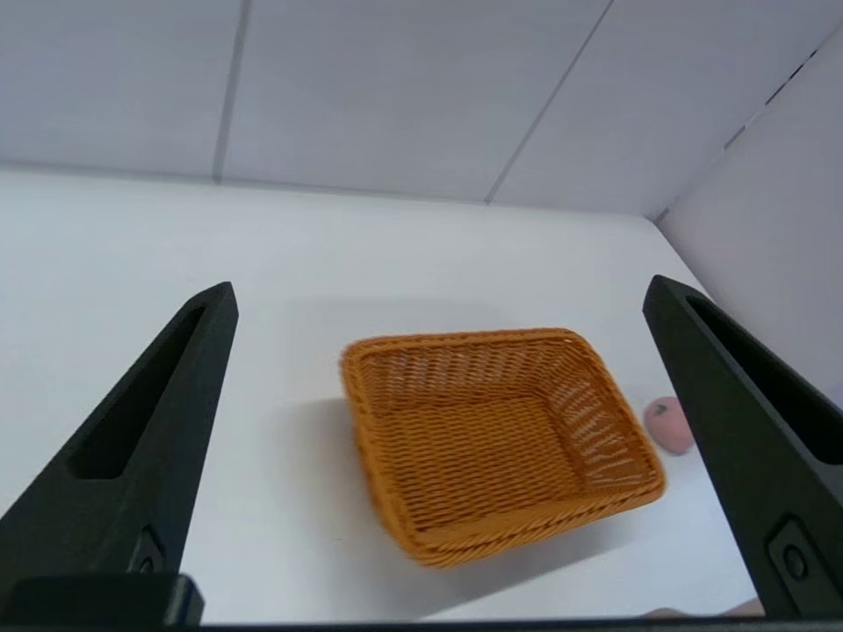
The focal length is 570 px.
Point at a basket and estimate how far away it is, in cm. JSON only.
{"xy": [501, 441], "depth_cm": 56.8}
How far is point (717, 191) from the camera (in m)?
0.934
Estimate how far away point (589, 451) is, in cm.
57.0
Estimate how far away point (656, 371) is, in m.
0.768
